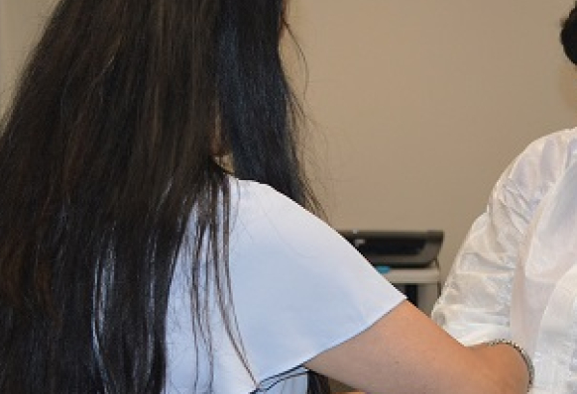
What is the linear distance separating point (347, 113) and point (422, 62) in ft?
1.00

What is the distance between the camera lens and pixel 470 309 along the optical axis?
1.93 metres

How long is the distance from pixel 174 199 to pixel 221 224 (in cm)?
4

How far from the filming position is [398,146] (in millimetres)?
4753

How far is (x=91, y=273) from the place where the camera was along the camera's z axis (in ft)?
3.65

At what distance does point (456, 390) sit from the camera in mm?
1204

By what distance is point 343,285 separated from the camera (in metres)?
1.13

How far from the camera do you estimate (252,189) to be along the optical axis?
3.72ft

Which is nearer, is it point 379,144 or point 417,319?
point 417,319

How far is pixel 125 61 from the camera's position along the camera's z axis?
1141 mm

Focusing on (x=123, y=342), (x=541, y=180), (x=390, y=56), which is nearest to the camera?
(x=123, y=342)

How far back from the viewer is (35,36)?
1290 millimetres

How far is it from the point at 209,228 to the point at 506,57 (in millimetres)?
3709

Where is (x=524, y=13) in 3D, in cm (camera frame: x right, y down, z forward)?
(78, -61, 467)

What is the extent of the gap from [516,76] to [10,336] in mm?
3743

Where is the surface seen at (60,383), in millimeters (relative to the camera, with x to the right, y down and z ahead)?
(-180, 148, 1119)

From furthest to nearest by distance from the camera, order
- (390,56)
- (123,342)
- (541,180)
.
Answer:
(390,56) > (541,180) > (123,342)

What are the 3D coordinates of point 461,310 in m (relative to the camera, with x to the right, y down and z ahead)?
(0.24, 0.16, 1.93)

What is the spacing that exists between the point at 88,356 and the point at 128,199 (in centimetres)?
13

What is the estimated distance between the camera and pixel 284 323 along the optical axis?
113cm

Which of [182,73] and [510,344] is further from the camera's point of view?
[510,344]

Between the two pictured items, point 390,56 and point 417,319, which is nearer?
point 417,319

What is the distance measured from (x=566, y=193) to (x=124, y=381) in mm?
941
